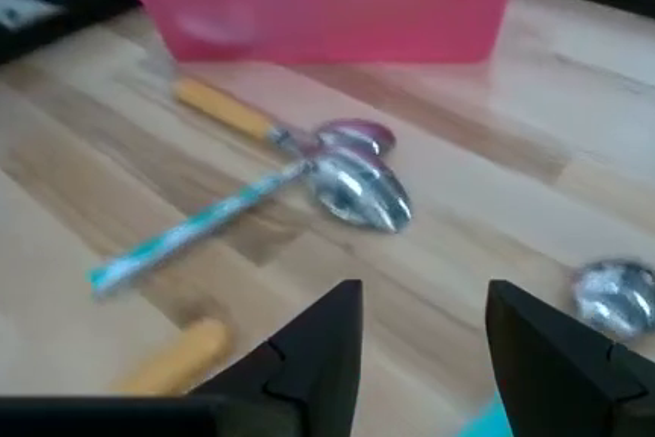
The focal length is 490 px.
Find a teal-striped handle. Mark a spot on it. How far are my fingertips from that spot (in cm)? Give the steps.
Where the fingertips would meet: pixel (428, 301), depth ≈ 10.9 cm
Teal-striped handle: pixel (155, 248), depth ≈ 22.4 cm
Forward = object depth − fingertip depth = 22.4 − 10.9 = 11.5 cm
Right of the fingertips ≈ -11.4 cm
Down from the fingertips ≈ -0.5 cm
Total distance = √(forward² + right² + down²) = √(11.5² + (-11.4)² + (-0.5)²) = 16.2 cm
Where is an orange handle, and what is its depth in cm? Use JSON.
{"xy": [206, 99], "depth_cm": 30.7}
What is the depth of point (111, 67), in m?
0.344
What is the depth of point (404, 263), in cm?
23.3
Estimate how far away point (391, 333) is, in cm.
20.6
